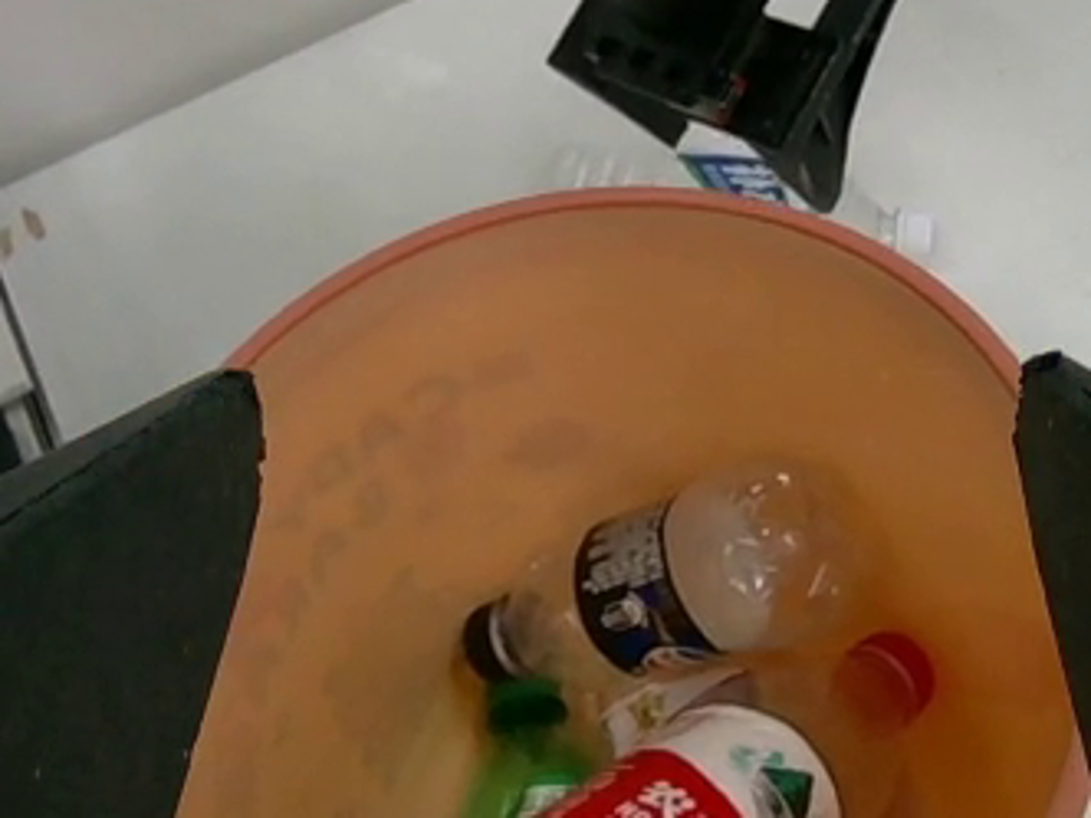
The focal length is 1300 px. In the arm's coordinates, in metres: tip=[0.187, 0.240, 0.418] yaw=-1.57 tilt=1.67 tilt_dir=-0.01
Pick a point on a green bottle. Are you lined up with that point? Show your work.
Green bottle: pixel (533, 763)
Going straight down, the gripper lands: below the picture
Gap right in the picture ≈ -0.084 m
Gap up in the picture ≈ 0.108 m
Picture right, in the arm's axes = (cos(yaw), sin(yaw)) = (cos(-1.57), sin(-1.57)) = (0.001, -1.000)
Picture up, in the arm's axes = (-sin(yaw), cos(yaw)) = (1.000, 0.001)
Move = gap right × picture right + gap up × picture up = -0.084 × (0.001, -1.000) + 0.108 × (1.000, 0.001) = (0.108, 0.084) m
New position = tip + move = (0.187, 0.240) + (0.108, 0.084) = (0.295, 0.324) m
Distance to move = √(0.108² + 0.084²) = 0.137 m
Lined up (within 0.02 m)? 0.137 ≥ 0.02, so no
